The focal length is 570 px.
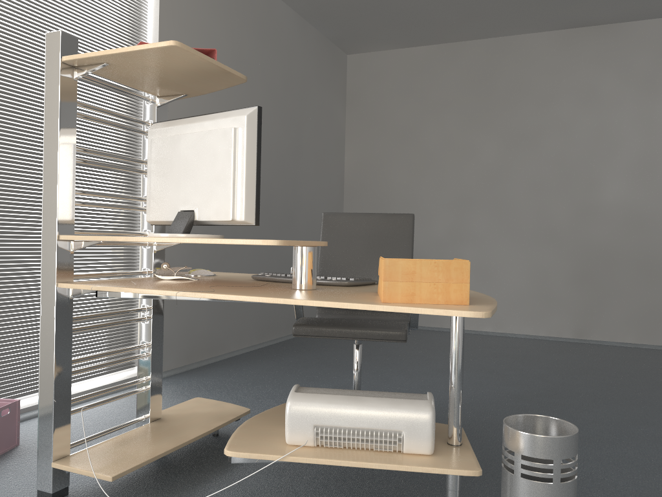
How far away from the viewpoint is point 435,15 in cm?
525

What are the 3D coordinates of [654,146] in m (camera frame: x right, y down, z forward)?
(2.94, -0.92, 5.21)

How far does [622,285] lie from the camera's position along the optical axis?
531cm

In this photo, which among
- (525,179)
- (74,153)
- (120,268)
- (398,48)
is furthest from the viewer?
(398,48)

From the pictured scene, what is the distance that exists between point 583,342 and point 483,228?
1428 mm

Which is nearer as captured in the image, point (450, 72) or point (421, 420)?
point (421, 420)

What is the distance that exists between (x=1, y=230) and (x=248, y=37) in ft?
8.43

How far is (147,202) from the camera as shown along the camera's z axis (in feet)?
6.75

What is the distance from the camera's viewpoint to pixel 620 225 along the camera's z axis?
532cm

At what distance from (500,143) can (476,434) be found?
3.75m

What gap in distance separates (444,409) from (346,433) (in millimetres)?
1566

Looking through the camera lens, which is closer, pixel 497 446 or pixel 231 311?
pixel 497 446

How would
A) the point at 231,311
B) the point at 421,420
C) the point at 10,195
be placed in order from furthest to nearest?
the point at 231,311 → the point at 10,195 → the point at 421,420

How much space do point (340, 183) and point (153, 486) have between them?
4.61 metres

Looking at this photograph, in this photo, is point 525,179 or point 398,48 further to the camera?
point 398,48

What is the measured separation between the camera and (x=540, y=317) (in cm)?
560

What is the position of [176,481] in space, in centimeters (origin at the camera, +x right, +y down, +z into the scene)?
(-57, 85, 210)

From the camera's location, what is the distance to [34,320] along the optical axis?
9.49 feet

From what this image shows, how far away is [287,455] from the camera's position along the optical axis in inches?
63.9

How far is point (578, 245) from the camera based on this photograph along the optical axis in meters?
5.46

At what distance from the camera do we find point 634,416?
3056 millimetres

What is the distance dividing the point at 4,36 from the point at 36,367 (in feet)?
5.30

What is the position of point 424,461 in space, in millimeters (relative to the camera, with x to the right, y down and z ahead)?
(261, 594, 1605)
